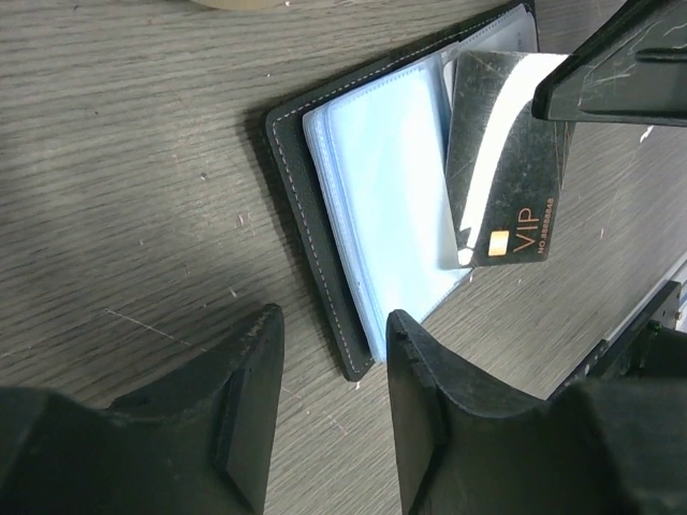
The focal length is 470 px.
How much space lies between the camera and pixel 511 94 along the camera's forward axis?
0.568ft

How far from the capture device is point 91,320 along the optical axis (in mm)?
114

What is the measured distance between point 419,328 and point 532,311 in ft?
0.60

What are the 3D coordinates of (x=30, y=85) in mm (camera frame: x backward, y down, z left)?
(-97, -37, 66)

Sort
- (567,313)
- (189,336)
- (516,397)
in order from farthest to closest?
1. (567,313)
2. (189,336)
3. (516,397)

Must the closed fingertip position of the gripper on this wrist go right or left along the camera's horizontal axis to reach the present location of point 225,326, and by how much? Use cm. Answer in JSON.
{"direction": "left", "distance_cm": 3.2}

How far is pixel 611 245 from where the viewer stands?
0.34 meters

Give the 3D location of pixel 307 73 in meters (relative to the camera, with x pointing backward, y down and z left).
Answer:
(-0.141, -0.056, 0.011)

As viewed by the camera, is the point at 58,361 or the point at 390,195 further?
the point at 390,195

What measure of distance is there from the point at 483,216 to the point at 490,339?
0.09 meters

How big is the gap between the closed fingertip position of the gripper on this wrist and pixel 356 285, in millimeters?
15

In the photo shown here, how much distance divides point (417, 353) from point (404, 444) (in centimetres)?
2.1

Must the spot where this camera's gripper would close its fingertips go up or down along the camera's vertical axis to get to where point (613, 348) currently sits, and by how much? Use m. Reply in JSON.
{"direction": "down", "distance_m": 0.057}

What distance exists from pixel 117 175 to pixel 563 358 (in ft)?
1.02

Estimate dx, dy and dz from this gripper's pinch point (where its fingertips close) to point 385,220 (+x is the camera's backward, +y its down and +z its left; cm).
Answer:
(-1.2, -3.2, -1.8)

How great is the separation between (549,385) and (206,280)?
0.891ft

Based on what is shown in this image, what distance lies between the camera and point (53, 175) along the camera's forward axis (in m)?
0.10

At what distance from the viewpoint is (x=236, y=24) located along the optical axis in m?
0.12

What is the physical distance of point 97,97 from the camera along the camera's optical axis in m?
0.10

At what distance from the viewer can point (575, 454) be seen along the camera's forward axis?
0.04 meters

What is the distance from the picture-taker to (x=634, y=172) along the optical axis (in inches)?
13.57

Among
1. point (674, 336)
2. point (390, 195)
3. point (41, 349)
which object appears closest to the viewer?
point (41, 349)

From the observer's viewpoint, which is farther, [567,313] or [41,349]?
[567,313]

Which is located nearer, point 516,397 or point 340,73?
point 516,397

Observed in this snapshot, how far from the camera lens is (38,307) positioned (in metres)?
0.11

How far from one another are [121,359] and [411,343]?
0.249ft

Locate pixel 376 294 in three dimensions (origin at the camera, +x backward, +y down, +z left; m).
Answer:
(-0.166, 0.013, -0.012)
